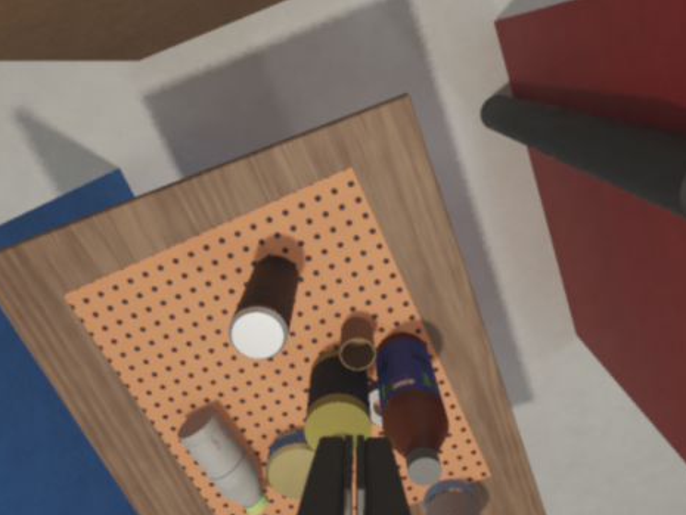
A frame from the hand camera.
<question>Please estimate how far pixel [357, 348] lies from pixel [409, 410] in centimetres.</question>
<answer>13.4</answer>
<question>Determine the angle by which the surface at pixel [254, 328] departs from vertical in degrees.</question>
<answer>90</answer>
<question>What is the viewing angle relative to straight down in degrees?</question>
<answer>21</answer>
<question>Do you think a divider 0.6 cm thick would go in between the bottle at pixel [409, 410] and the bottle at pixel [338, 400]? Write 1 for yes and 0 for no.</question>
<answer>1</answer>
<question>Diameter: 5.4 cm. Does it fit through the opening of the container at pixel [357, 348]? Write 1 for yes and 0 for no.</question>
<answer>0</answer>
